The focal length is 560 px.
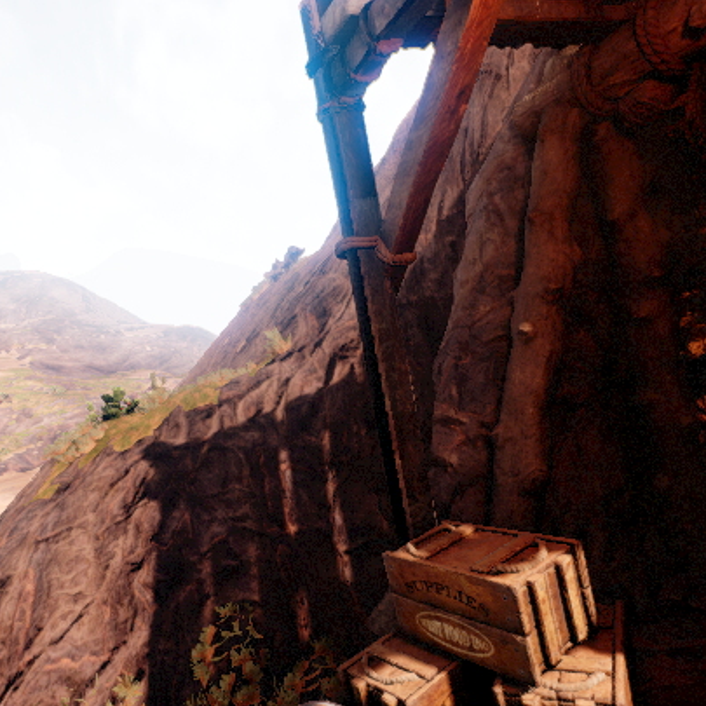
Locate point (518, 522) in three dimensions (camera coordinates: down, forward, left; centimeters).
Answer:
(129, 427, -123)

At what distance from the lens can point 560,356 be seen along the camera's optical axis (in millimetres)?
4529

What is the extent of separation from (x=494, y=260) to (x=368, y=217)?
6.03 ft

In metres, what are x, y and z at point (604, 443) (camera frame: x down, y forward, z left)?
(0.81, 5.02, -2.13)

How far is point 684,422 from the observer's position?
4.96m

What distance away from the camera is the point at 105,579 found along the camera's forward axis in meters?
4.89

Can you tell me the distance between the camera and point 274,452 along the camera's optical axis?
19.6 feet

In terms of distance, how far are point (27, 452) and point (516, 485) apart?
1333 inches

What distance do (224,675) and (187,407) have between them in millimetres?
3134

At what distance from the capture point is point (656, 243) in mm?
5004

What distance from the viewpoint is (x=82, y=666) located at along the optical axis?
433 cm

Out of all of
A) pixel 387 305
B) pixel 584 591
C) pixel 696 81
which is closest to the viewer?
pixel 584 591

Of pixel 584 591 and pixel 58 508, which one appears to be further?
pixel 58 508

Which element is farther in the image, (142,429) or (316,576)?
(142,429)

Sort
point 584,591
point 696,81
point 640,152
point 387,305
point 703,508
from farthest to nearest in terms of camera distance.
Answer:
point 640,152
point 703,508
point 696,81
point 387,305
point 584,591

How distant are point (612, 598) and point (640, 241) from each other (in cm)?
291

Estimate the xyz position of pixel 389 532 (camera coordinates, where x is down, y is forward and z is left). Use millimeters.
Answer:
(1778, 5409, -339)

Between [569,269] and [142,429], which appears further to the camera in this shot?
[142,429]

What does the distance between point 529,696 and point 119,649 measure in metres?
3.36

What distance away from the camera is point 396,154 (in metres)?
11.8

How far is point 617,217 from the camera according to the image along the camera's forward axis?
197 inches

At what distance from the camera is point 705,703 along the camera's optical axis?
339 cm

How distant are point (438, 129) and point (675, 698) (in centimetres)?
367
